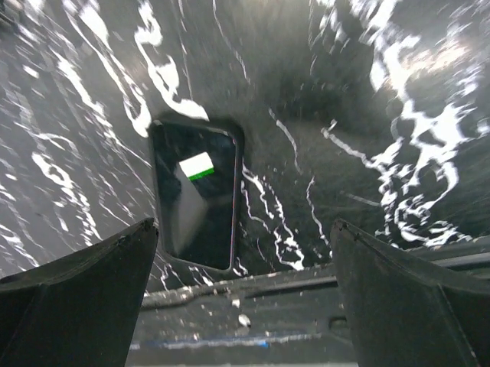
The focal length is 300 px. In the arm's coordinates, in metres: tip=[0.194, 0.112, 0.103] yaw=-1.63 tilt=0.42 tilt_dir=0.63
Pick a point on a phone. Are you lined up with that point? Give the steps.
Phone: at (196, 154)
Going straight down, the gripper lands at: (277, 153)
Error right in the image ≈ -0.059 m
Error up in the image ≈ -0.003 m
Image right, in the arm's axes = (cos(yaw), sin(yaw)) = (cos(-1.63), sin(-1.63)) = (-0.059, -0.998)
Image up, in the arm's axes = (-sin(yaw), cos(yaw)) = (0.998, -0.059)
Move = error right × image right + error up × image up = -0.059 × (-0.059, -0.998) + (-0.003) × (0.998, -0.059) = (0.000, 0.059) m
Target = tip + move = (0.194, 0.112) + (0.000, 0.059) = (0.194, 0.171) m
Length of the move = √(0.000² + 0.059²) = 0.059 m
Lined up (within 0.02 m)? 0.059 ≥ 0.02, so no
